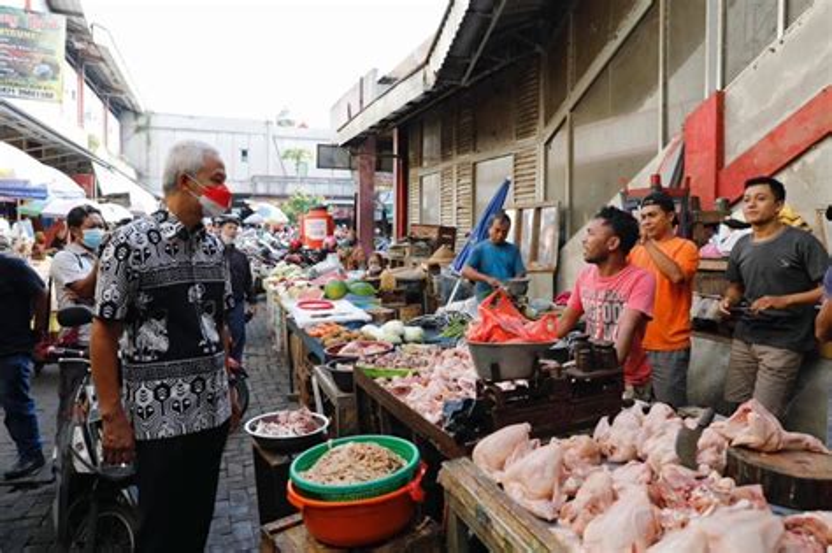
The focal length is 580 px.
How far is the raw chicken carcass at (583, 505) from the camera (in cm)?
181.2
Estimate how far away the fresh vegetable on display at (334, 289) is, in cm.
810.9
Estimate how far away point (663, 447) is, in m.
2.143
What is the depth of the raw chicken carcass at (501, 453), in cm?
220.5
